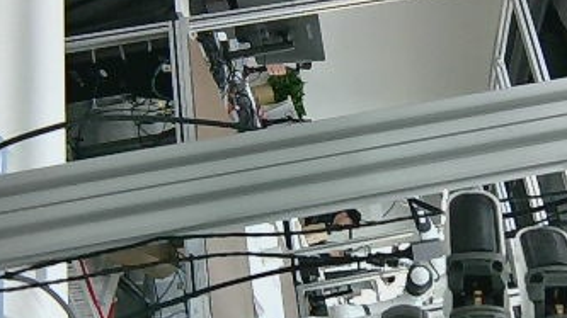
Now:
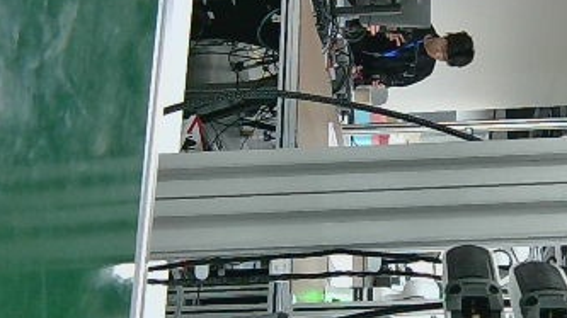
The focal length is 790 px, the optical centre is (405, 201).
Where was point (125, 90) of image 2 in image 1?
out of view
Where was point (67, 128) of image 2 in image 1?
out of view
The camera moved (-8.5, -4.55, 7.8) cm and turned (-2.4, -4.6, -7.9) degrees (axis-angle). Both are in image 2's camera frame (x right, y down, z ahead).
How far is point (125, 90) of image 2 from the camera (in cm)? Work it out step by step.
In image 1: out of view, so can't triangulate
Depth by eye ≈ 31.8 cm
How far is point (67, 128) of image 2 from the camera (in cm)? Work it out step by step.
In image 1: out of view, so can't triangulate
Depth by eye ≈ 26.4 cm
